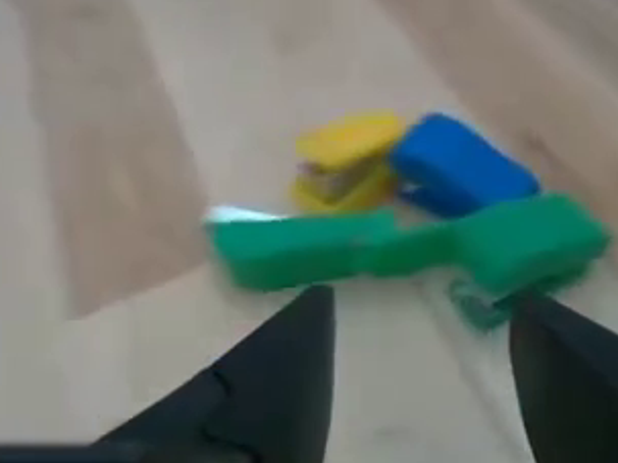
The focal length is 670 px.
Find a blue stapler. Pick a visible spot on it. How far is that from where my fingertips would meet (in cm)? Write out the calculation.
Where the fingertips would meet: pixel (427, 313), depth ≈ 10.9 cm
Blue stapler: pixel (457, 176), depth ≈ 17.3 cm
Ahead = object depth − fingertip depth = 17.3 − 10.9 = 6.4 cm
Right of the fingertips ≈ 1.4 cm
Down from the fingertips ≈ -2.5 cm
Total distance = √(ahead² + right² + down²) = √(6.4² + 1.4² + (-2.5)²) = 7.0 cm
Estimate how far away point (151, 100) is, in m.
0.238
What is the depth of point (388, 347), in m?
0.165
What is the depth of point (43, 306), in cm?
18.5
